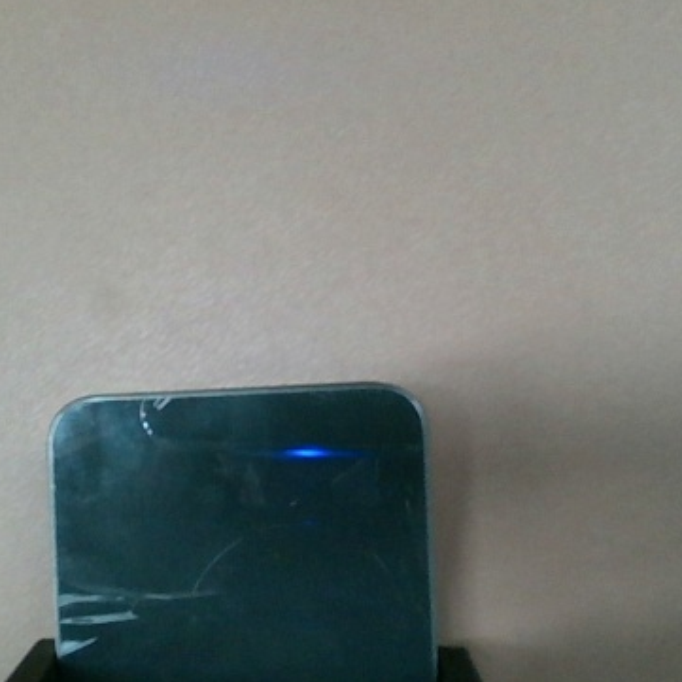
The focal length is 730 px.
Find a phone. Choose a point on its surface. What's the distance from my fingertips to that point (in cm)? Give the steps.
Where the fingertips would meet: at (258, 673), depth ≈ 16.4 cm
Phone: at (246, 573), depth ≈ 13.8 cm
Forward = object depth - fingertip depth = 13.8 - 16.4 = -2.6 cm
Right of the fingertips ≈ -0.1 cm
Down from the fingertips ≈ -2.8 cm
Distance = sqrt(forward^2 + right^2 + down^2) = sqrt((-2.6)^2 + (-0.1)^2 + (-2.8)^2) = 3.8 cm
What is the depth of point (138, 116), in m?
0.163
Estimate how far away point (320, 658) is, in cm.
13.8
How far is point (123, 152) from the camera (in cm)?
16.3
